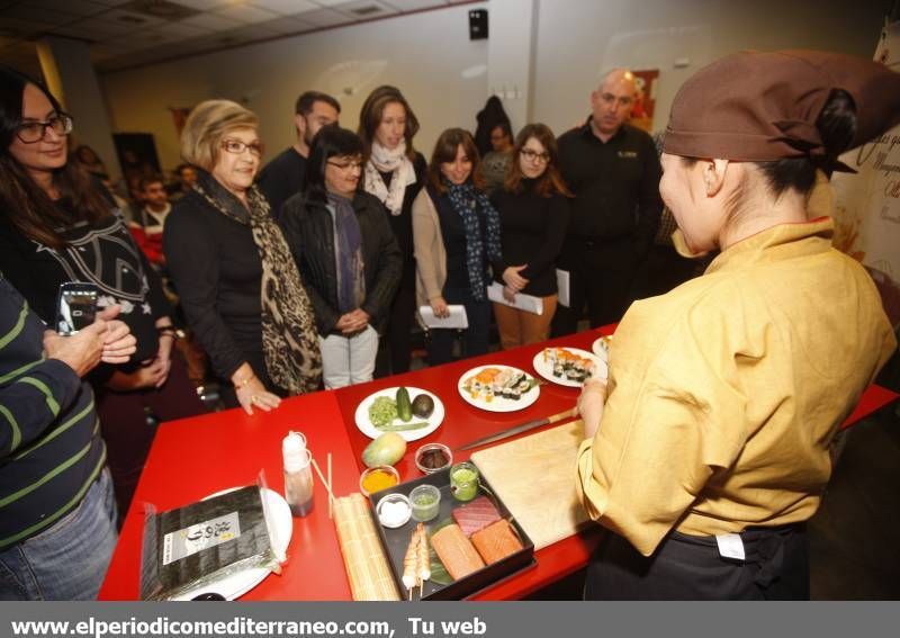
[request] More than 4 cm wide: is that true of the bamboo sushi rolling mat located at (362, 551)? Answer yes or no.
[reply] Yes.
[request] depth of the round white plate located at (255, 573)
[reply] ~89.4 cm.
